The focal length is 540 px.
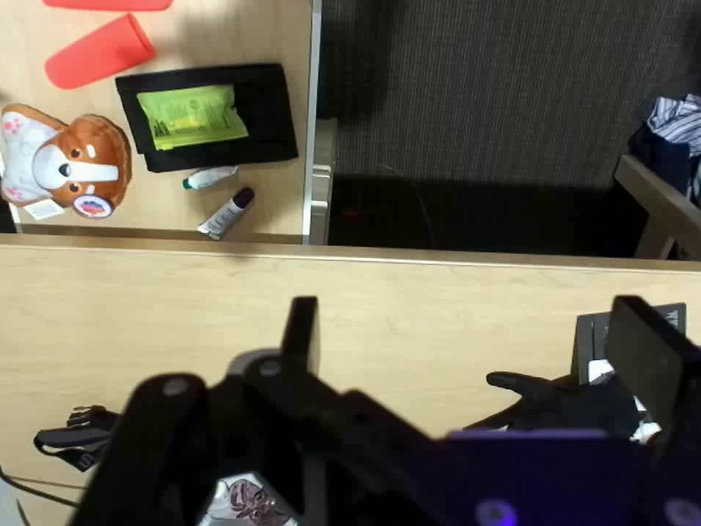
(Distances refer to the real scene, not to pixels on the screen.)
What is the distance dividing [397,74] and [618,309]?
1196 millimetres

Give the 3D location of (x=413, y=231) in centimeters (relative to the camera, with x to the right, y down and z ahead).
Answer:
(17.7, -8.9, 149.5)

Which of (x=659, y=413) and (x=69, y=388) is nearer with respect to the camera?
(x=659, y=413)

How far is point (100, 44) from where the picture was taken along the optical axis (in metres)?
0.531

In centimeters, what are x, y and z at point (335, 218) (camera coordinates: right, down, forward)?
(-4.0, -12.3, 147.0)

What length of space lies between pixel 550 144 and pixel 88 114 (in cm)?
111.7

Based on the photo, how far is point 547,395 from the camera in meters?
0.674

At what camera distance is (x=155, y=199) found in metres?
0.626

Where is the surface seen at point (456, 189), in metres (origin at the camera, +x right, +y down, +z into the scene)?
(0.285, -0.197, 1.426)

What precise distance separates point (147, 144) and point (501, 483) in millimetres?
578

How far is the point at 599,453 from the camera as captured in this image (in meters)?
0.092

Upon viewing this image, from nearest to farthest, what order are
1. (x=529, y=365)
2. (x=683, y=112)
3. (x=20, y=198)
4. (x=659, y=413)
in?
(x=659, y=413)
(x=20, y=198)
(x=529, y=365)
(x=683, y=112)

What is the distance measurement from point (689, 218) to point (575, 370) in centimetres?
61.0

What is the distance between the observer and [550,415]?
0.661 m

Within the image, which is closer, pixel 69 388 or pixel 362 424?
pixel 362 424

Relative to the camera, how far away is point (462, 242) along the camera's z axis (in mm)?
1516

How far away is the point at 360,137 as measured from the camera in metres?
1.346

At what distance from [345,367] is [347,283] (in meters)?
0.128

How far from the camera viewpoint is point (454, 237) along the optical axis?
1.507 m

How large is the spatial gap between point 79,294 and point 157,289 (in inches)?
3.46

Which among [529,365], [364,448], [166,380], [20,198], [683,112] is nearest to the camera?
[364,448]

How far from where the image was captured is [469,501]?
0.071 m

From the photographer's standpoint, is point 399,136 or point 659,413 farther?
point 399,136
